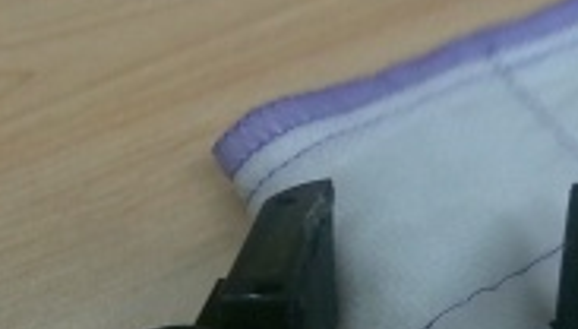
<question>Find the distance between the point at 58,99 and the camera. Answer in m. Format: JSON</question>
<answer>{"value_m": 0.145}</answer>
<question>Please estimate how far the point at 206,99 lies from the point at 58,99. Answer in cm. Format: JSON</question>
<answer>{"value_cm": 2.9}</answer>
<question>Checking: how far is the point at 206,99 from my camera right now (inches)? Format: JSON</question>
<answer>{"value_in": 5.6}</answer>
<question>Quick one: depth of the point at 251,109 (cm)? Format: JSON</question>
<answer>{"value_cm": 13.9}</answer>
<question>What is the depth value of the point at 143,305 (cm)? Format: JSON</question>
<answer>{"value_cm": 12.0}</answer>
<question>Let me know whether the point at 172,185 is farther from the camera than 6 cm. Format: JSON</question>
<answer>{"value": true}</answer>
